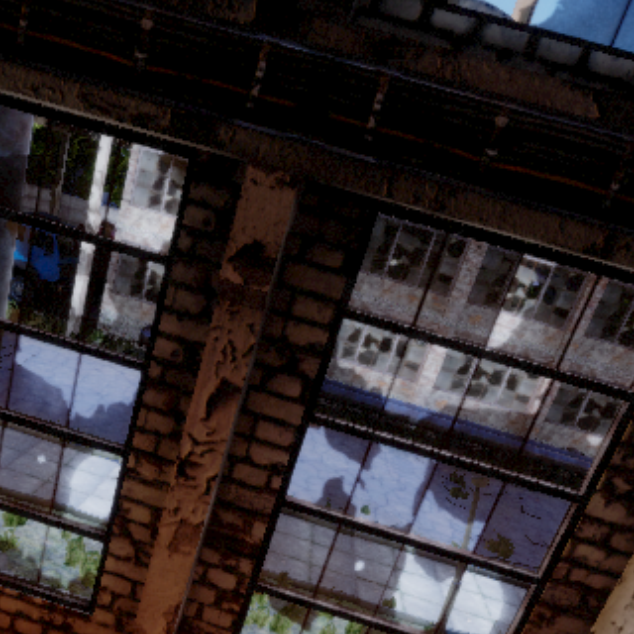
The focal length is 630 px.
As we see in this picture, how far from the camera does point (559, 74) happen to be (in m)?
5.87

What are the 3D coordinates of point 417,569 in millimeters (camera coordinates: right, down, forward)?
(2297, 5860, 14217)

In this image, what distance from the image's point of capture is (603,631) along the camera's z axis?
628cm

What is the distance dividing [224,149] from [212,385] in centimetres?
186

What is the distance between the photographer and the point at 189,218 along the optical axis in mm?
6038

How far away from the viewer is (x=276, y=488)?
20.8 feet

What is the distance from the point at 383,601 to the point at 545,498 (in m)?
12.6

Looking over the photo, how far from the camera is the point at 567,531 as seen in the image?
638 centimetres

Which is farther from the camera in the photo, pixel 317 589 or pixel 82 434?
pixel 317 589

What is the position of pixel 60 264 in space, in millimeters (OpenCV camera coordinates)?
(-11010, -2149, 26765)

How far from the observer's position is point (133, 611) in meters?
6.55

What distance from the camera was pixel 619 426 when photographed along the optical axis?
6242mm

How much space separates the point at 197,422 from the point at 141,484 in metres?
1.47

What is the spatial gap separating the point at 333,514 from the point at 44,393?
1407 centimetres

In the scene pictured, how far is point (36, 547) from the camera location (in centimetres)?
1031

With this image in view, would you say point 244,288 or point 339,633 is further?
point 339,633

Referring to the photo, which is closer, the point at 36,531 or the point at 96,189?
the point at 36,531

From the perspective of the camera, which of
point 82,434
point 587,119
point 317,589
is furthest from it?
point 317,589

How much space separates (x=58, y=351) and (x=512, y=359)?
19.6m

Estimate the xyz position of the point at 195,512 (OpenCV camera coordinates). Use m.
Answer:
(-1.13, 1.81, 5.55)

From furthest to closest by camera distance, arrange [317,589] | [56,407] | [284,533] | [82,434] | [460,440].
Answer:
[460,440] → [56,407] → [284,533] → [317,589] → [82,434]

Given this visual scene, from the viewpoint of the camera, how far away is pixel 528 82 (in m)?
4.93

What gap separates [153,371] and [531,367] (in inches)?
142
